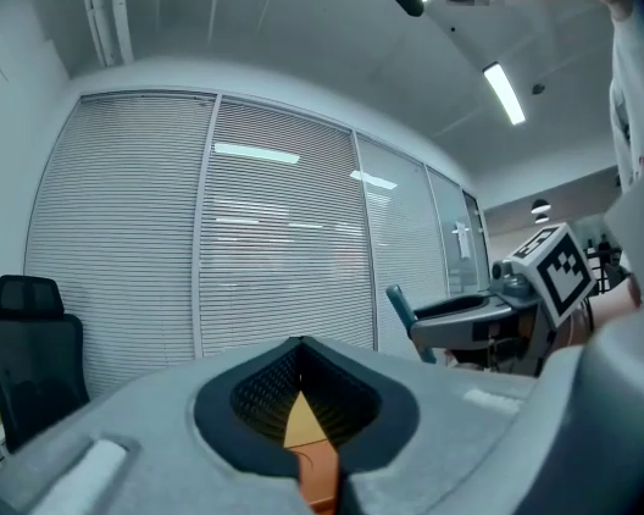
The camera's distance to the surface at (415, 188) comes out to 1.8 meters.
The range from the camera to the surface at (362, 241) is 1.3 meters.
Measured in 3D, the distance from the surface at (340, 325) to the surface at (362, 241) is 0.6 meters.
